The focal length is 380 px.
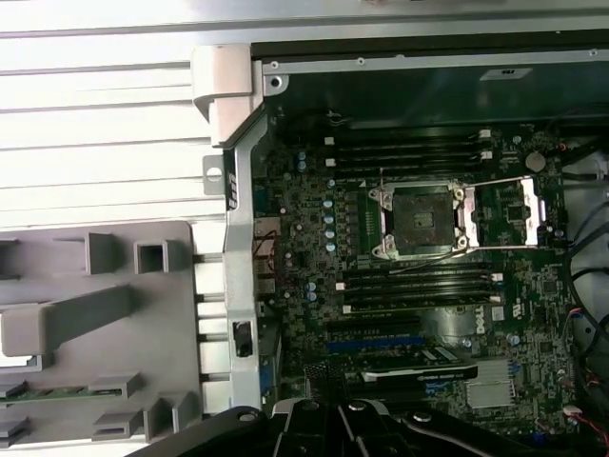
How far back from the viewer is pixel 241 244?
21.4cm

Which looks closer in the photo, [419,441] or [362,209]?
[419,441]

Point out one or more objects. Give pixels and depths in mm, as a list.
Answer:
- empty cpu socket (421, 222): 363 mm

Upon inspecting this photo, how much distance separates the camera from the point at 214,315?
0.378 meters

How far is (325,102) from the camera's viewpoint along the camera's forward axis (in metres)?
0.283

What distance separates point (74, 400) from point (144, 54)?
13.92 inches

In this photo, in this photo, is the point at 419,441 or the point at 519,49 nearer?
the point at 419,441

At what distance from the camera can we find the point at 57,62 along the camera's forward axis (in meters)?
0.384

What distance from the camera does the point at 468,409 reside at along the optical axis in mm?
361

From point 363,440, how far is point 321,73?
0.191 meters

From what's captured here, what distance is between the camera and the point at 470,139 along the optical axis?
0.363 metres

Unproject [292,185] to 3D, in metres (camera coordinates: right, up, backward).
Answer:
(-0.010, 0.045, -0.364)

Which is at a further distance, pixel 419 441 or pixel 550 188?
pixel 550 188

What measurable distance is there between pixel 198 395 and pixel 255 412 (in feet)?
0.998

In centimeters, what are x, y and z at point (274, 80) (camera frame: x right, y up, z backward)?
(-1.6, 8.8, -21.8)

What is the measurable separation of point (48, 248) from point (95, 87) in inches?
6.69

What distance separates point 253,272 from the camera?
212mm

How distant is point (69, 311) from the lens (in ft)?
0.872
